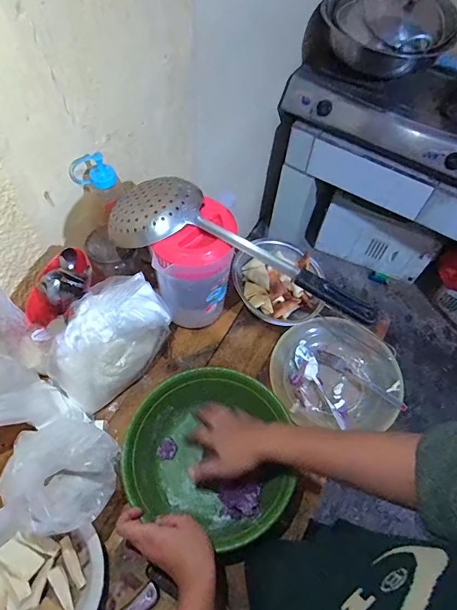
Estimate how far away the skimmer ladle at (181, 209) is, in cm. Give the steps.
Endpoints: (108, 228), (378, 314)
Physical span ~ 39.2 cm
Apparent span = sqrt((378 - 108)**2 + (314 - 228)**2) = 283 px
Focal length ~ 410 px
Distance = focal length * physical span / apparent span = 410 * 39.2 / 283 = 56.8 cm
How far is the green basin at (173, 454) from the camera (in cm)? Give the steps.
Endpoints: (218, 367), (218, 554)
Physical span ~ 27.8 cm
Apparent span = 554 - 367 = 187 px
Distance = focal length * physical span / apparent span = 410 * 27.8 / 187 = 61.0 cm
